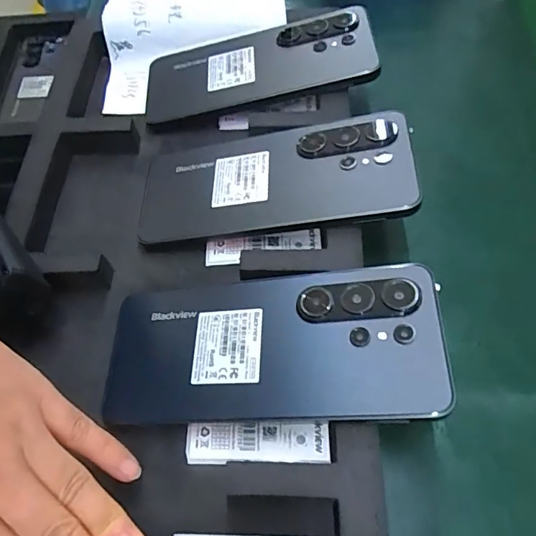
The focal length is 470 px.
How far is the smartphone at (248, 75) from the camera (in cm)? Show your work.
Opposite edges: (146, 92), (374, 40)
Physical size parallel to the image plane ≈ 17.2 cm
Size in the image = √((374 - 146)² + (92 - 40)²) = 234 px
Distance = focal length · physical size / size in the image = 470 · 17.2 / 234 = 34.5 cm
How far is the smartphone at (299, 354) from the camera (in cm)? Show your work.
Opposite edges: (111, 349), (445, 345)
Physical size parallel to the image plane ≈ 16.8 cm
Size in the image = √((445 - 111)² + (349 - 345)²) = 334 px
Distance = focal length · physical size / size in the image = 470 · 16.8 / 334 = 23.6 cm
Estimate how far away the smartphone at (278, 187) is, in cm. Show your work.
Opposite edges: (143, 197), (414, 160)
Physical size parallel to the image plane ≈ 17.0 cm
Size in the image = √((414 - 143)² + (197 - 160)²) = 274 px
Distance = focal length · physical size / size in the image = 470 · 17.0 / 274 = 29.2 cm
